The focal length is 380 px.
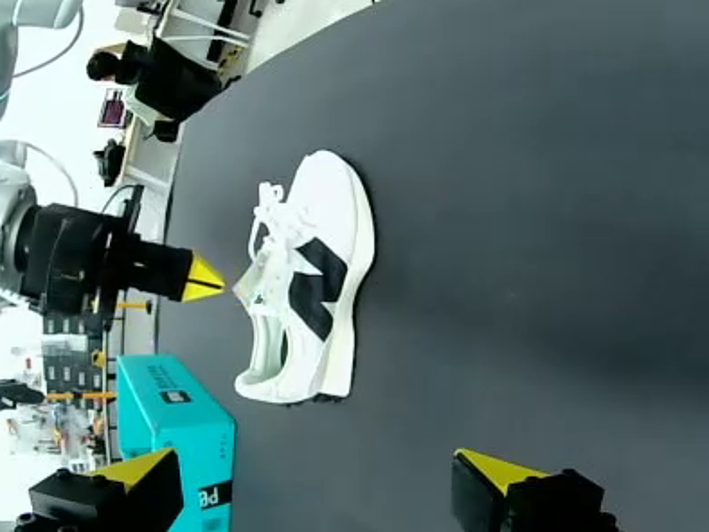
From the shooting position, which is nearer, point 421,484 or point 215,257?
point 421,484

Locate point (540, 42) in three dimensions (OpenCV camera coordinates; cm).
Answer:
(18.0, -21.7, 28.5)

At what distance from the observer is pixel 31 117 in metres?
2.100

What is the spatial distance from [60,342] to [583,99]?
10.558ft

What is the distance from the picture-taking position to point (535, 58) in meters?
0.290

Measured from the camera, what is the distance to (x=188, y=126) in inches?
40.24

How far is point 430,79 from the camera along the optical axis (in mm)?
380

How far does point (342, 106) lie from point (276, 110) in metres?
0.187

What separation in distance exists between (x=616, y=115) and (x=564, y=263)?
13.4 cm

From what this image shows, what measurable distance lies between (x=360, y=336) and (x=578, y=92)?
33.5 cm

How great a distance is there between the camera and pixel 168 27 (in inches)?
104.28

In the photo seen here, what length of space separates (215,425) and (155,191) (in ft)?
9.623

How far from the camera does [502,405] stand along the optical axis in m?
0.286

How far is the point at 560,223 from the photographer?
0.889 feet

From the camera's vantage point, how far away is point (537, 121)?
0.290 metres

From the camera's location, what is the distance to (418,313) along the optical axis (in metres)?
0.364

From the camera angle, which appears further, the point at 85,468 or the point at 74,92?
the point at 85,468

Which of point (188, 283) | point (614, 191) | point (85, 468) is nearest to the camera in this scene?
point (614, 191)

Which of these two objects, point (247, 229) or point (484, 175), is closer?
point (484, 175)

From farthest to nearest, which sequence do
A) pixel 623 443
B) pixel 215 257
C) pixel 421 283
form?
pixel 215 257, pixel 421 283, pixel 623 443

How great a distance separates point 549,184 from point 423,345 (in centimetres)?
18.9

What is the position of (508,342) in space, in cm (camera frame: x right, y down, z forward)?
(12.8, 6.0, 29.2)

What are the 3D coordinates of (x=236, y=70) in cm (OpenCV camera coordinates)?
(-92.6, -166.0, 277.0)
